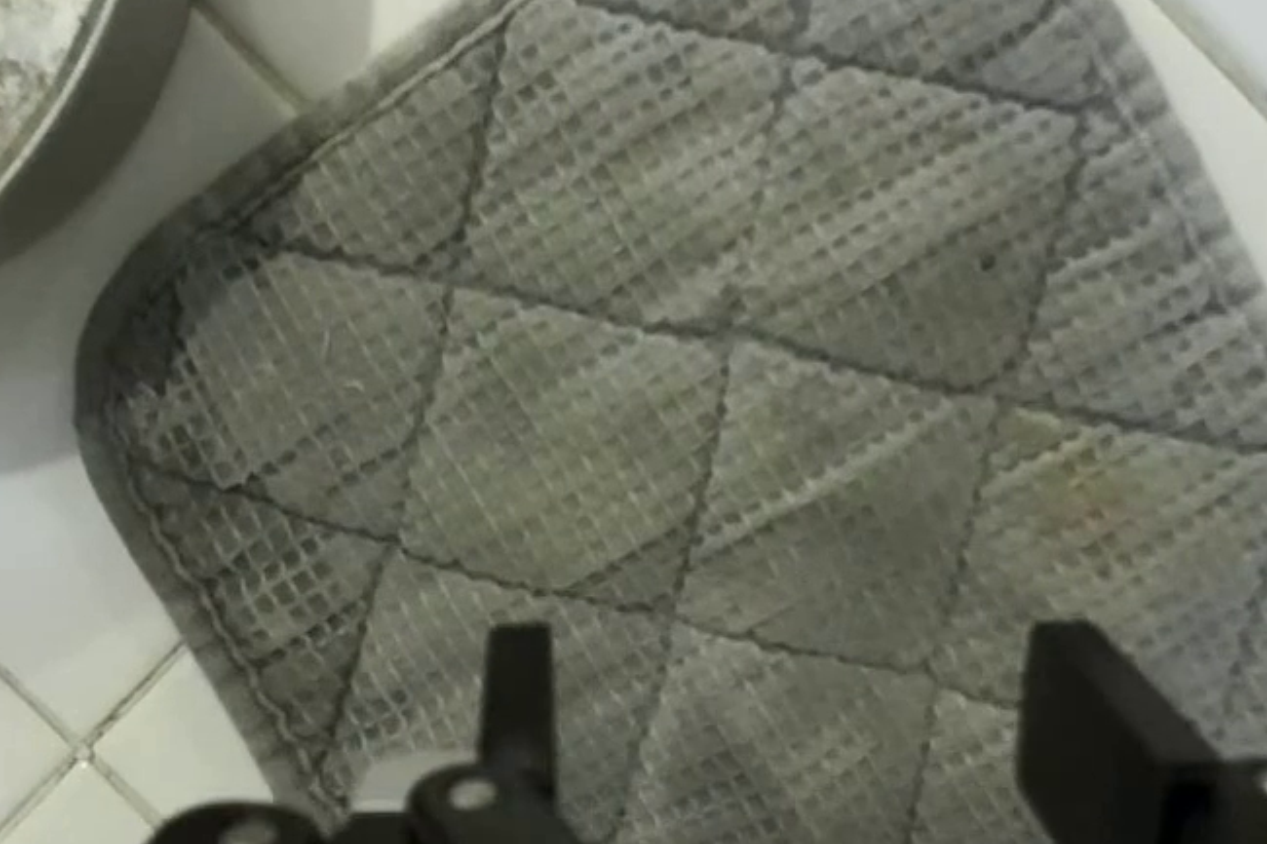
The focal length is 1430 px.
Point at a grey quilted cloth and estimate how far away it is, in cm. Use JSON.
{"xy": [716, 340], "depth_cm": 24.5}
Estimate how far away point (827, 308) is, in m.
0.242
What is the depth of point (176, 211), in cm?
25.0
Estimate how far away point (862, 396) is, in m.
0.244
